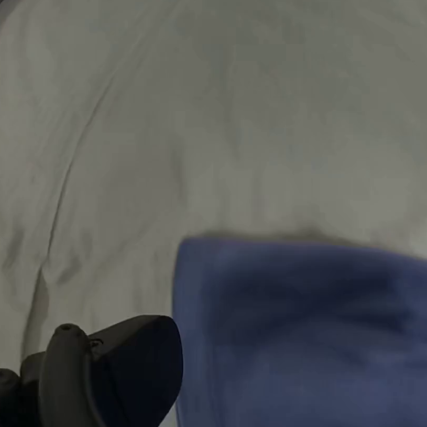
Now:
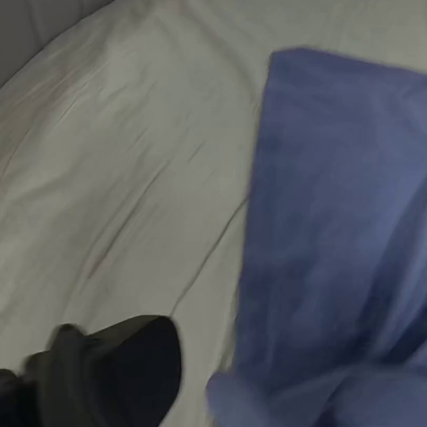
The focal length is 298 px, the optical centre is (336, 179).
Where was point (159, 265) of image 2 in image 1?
out of view
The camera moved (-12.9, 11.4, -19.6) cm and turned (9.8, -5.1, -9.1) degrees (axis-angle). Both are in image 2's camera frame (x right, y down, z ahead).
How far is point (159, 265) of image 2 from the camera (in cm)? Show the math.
Match in image 1: out of view, so can't triangulate
Estimated depth ~ 19.2 cm
